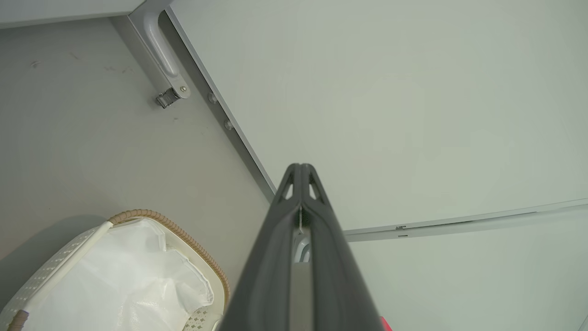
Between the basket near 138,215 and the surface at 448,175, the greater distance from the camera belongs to the surface at 448,175.
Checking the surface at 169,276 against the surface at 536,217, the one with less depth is the surface at 169,276.
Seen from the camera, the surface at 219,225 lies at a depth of 65.5 cm.
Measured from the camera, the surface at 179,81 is 55.0 cm away.
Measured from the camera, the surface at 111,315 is 34.0 cm away.
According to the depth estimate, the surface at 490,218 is 72.4 cm from the camera.
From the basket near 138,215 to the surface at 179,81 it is 35.7 cm.
